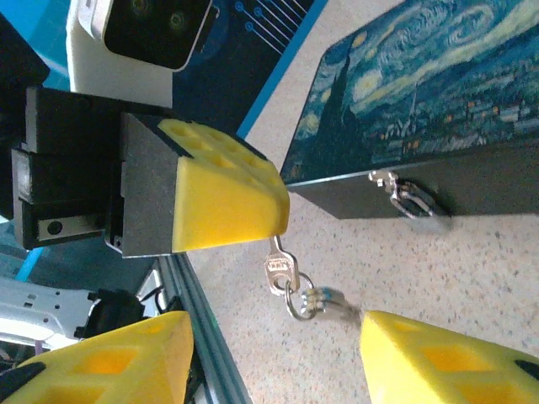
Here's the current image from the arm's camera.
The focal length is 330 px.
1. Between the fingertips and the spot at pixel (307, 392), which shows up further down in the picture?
the spot at pixel (307, 392)
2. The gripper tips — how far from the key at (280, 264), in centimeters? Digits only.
3.0
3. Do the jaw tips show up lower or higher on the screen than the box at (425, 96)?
lower
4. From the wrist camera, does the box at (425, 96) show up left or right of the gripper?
right
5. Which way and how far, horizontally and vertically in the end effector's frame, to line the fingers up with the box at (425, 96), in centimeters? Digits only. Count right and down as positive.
(10.2, -4.1)
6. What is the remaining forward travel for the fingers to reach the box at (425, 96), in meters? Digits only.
0.163
